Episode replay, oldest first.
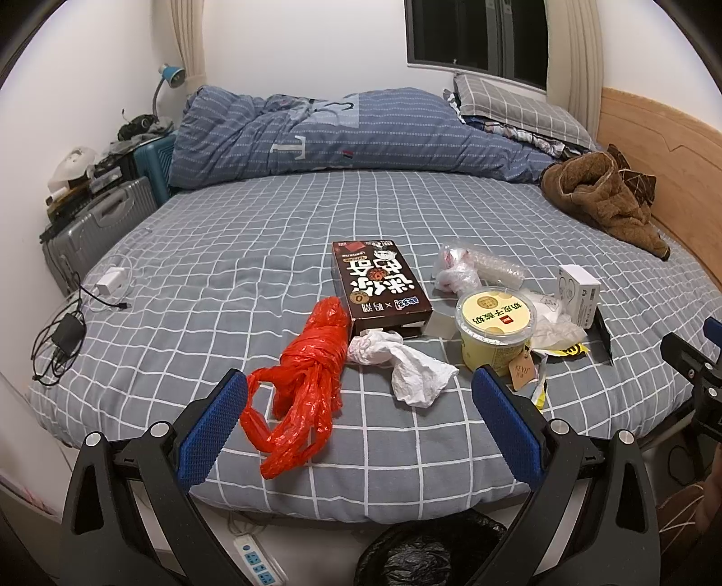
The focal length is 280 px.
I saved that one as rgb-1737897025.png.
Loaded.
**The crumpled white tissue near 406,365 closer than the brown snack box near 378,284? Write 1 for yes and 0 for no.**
1

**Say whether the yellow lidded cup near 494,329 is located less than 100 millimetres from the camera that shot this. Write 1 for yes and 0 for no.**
0

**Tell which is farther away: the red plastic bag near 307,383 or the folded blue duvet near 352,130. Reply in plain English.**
The folded blue duvet is deeper.

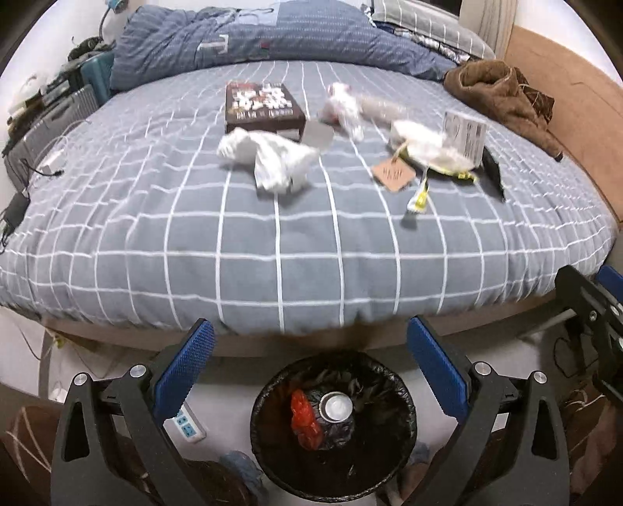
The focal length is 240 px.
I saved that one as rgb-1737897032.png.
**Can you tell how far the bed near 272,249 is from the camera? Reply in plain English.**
It's roughly 187 millimetres from the lens.

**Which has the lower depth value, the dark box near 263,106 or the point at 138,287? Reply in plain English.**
The point at 138,287 sits closer.

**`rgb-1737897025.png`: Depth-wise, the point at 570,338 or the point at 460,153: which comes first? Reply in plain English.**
The point at 570,338 is nearer the lens.

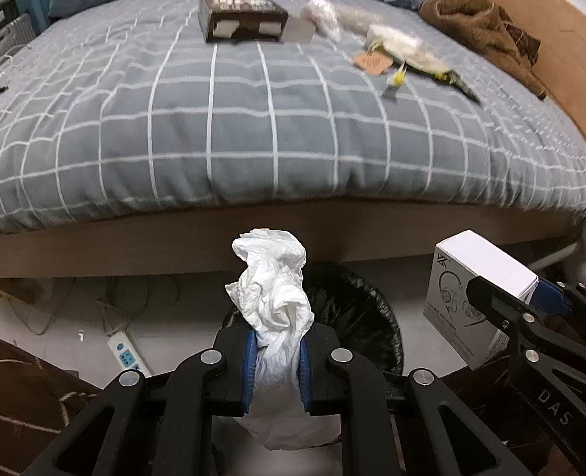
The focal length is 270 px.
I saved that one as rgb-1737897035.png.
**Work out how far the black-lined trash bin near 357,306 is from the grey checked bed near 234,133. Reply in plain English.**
I get 356 millimetres.

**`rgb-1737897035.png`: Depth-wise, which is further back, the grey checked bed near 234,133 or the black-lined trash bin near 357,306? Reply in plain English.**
Farther: the black-lined trash bin

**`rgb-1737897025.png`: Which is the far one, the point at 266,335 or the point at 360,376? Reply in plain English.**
The point at 266,335.

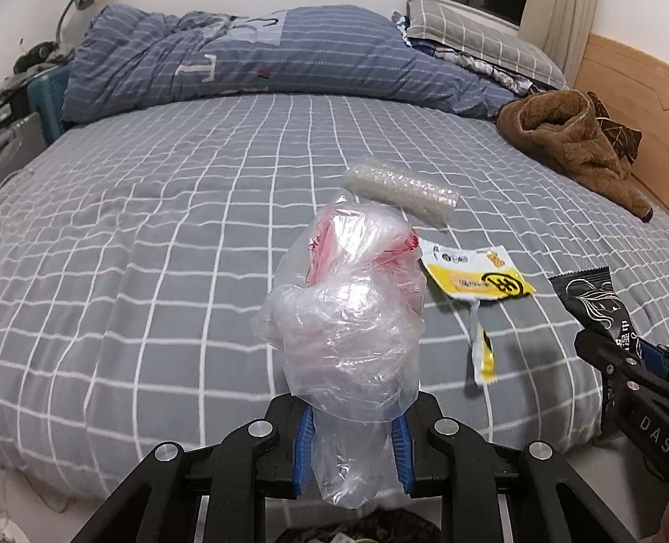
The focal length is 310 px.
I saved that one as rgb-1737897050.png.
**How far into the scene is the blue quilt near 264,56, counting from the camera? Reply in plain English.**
I'd say 705 millimetres.

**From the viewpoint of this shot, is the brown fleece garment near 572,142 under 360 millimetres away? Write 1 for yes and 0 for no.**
0

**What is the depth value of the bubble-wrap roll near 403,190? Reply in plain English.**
336 millimetres.

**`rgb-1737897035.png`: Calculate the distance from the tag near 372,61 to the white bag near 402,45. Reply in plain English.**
Straight line: 57 millimetres.

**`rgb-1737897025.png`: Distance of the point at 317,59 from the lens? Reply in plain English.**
866 millimetres from the camera.

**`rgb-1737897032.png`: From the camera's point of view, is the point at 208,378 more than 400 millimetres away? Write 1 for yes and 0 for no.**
1

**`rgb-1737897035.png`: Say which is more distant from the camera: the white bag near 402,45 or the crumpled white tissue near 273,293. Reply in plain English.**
The white bag, I'd say.

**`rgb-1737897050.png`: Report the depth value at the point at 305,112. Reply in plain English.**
I'd say 670 millimetres.

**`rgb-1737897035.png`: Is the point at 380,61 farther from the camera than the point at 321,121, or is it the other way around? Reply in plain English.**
I think the point at 380,61.

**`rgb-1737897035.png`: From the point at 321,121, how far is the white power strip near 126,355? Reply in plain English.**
Estimated: 628 millimetres.

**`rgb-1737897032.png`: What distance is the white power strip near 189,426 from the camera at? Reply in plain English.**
I'd say 453 millimetres.

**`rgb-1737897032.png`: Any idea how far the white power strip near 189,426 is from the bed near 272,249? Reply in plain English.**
My estimate is 603 millimetres.

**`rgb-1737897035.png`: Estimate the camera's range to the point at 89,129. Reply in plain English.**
It's about 159 millimetres away.

